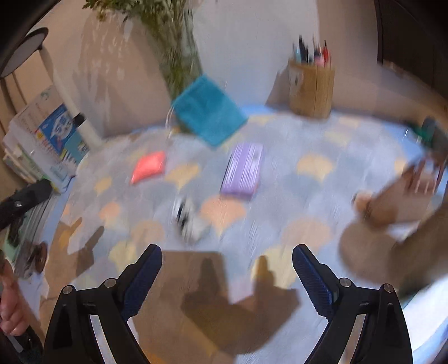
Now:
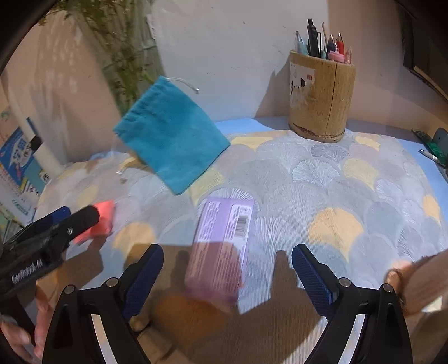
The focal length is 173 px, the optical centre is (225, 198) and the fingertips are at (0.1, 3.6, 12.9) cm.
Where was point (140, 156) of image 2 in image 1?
[187, 124]
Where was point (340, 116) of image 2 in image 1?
[324, 104]
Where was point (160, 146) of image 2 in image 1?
[201, 119]
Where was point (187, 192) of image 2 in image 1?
[220, 145]
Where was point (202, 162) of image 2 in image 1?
[229, 129]
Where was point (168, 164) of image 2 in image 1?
[207, 130]
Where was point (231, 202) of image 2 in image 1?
[250, 145]
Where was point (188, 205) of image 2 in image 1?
[222, 151]
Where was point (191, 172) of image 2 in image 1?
[223, 134]
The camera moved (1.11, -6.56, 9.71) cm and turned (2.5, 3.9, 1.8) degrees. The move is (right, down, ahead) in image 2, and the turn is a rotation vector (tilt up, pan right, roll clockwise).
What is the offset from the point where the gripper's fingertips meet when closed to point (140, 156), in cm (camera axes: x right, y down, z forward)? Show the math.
Match in image 1: (187, 124)
Lens distortion: too large to triangulate
Depth by eye: about 18.1 cm
Right of the camera: about -10.0 cm
Down from the camera: about -4.8 cm
Offset = (right, down, depth) - fingertips = (-10.0, -4.8, 18.1) - (0.1, 3.6, 12.9) = (-10.1, -8.4, 5.2) cm
Between the fingers? no
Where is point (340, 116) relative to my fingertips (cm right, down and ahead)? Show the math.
Match in image 1: (324, 104)
Lens distortion: noticeable, but triangulation still works here
With the camera's turn undone = (324, 104) rotated by (-2.5, -3.9, -1.8) degrees = (304, 114)
Parallax in x = 304 - 340 = -36 px
Pixels from centre = 304 - 225 = 79 px
Depth = (focal length * move right - pixels from centre * move ahead) / parallax = (173 * 1.11 - 79 * 9.71) / (-36) = (192.03 - 767.09) / (-36) = -575.06 / (-36) = 16.0 cm
Right of the camera: about 14.1 cm
Down from the camera: about -10.0 cm
Offset = (right, down, depth) - fingertips = (14.1, -10.0, 16.0) - (0.1, 3.6, 12.9) = (14.0, -13.6, 3.1) cm
Between the fingers? no
